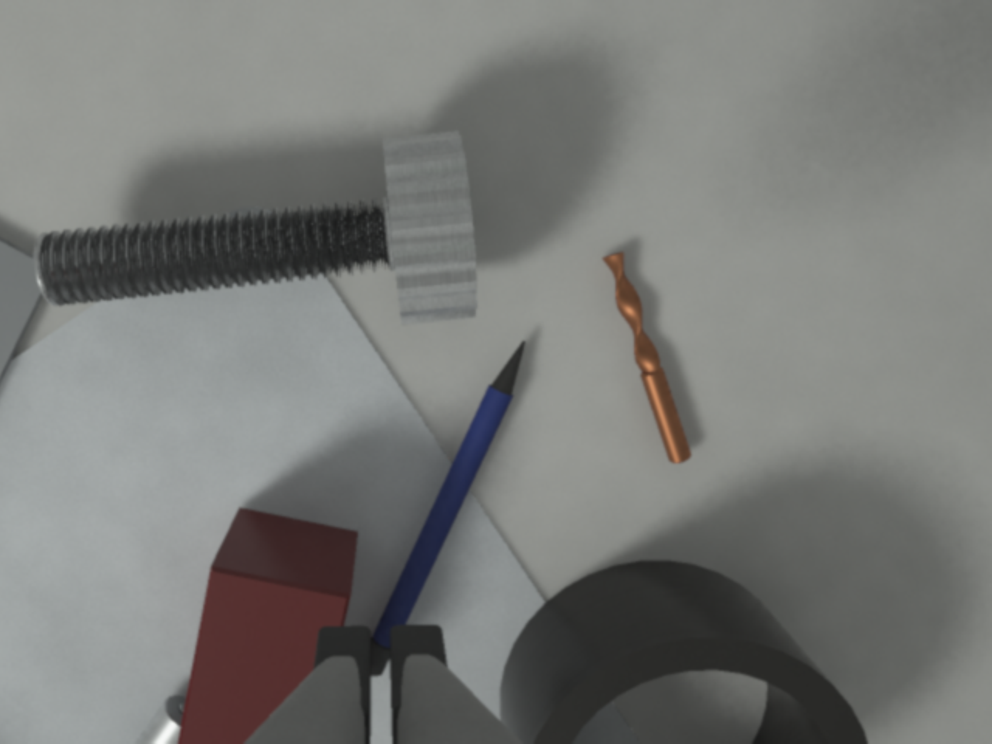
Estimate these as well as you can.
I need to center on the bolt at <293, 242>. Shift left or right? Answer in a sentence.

The answer is left.

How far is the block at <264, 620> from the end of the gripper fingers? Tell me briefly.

Approximately 3.3 inches.

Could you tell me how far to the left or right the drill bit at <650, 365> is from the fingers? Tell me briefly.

3.1 inches to the right, approximately.

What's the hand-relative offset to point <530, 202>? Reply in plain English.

1.7 inches to the right, 2.9 inches up and 4.5 inches forward to reach point <530, 202>.

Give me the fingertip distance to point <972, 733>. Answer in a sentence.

I estimate 9.5 inches.

